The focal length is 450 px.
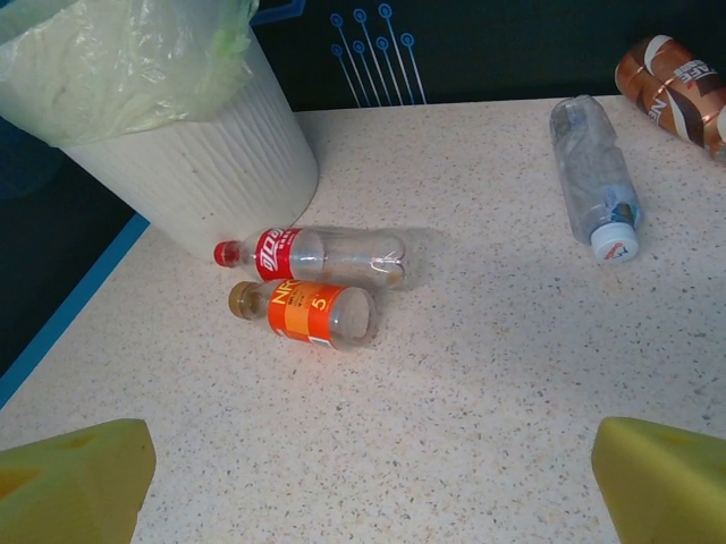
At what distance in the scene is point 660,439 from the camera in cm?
7.8

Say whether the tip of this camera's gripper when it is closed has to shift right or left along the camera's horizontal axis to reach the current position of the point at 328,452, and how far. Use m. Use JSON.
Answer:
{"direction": "left", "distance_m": 0.032}

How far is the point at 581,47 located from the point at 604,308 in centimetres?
30.6

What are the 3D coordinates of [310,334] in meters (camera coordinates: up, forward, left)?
(-0.051, 0.390, 0.048)

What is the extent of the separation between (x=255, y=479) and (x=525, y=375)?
0.242m

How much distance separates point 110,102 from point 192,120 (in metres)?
0.066

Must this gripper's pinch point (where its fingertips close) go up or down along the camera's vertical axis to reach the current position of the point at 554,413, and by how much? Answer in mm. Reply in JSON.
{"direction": "down", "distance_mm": 66}

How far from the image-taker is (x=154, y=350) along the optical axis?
520mm

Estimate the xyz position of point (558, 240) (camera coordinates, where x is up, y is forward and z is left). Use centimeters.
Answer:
(3.3, 40.7, -17.8)

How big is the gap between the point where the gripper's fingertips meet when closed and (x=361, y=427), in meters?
0.293

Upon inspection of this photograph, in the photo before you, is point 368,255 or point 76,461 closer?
point 76,461

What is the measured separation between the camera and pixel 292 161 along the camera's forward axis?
0.527 meters

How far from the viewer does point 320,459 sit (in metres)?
0.368

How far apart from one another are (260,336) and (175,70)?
261mm

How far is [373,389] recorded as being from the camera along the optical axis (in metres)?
0.388

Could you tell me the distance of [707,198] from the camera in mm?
376

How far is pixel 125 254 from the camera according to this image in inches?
26.42

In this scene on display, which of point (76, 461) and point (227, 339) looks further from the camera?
point (227, 339)

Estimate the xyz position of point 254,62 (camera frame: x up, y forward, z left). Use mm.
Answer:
(215, 443, 111)

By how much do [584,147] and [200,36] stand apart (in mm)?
341

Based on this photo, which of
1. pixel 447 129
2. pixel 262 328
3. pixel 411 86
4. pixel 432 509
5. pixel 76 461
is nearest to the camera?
pixel 76 461

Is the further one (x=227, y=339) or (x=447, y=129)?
(x=447, y=129)

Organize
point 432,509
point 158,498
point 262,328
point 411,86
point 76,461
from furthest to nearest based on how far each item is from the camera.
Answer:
point 411,86, point 262,328, point 158,498, point 432,509, point 76,461

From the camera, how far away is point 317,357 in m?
0.430

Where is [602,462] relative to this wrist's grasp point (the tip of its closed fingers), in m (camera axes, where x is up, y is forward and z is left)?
(-0.004, -0.002, -0.048)

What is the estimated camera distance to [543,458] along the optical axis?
30.9cm

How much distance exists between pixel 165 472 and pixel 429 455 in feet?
0.836
